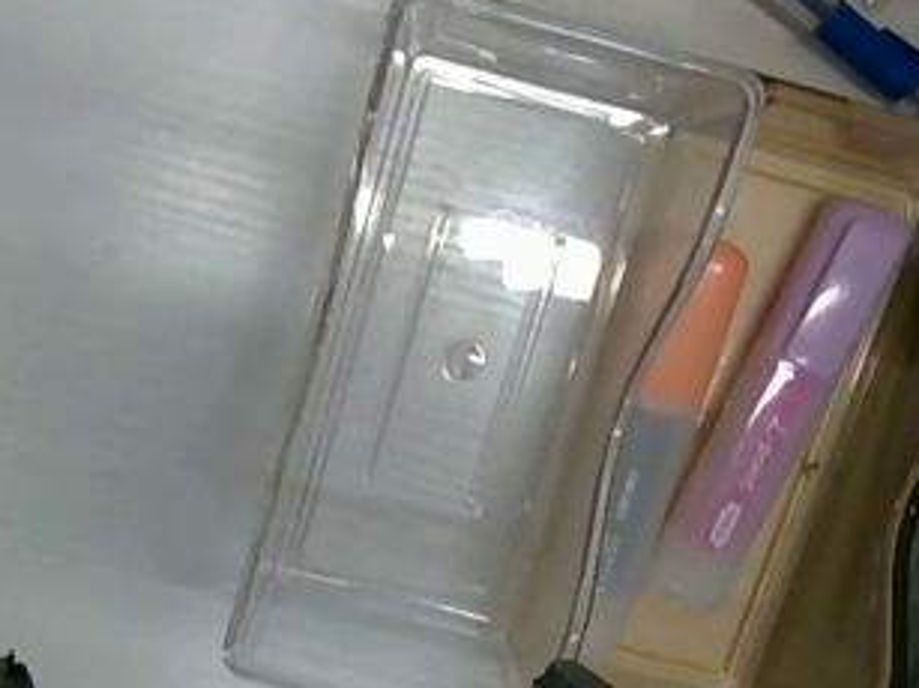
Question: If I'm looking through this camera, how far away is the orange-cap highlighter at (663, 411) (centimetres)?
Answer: 31.3 centimetres, roughly.

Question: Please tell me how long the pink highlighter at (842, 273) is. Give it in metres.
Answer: About 0.115 metres.

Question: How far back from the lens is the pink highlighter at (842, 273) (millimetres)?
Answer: About 303 millimetres from the camera.

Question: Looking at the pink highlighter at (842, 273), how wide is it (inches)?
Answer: The pink highlighter at (842, 273): about 0.9 inches.

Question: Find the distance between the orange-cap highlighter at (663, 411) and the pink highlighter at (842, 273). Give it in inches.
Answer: Approximately 2.2 inches.

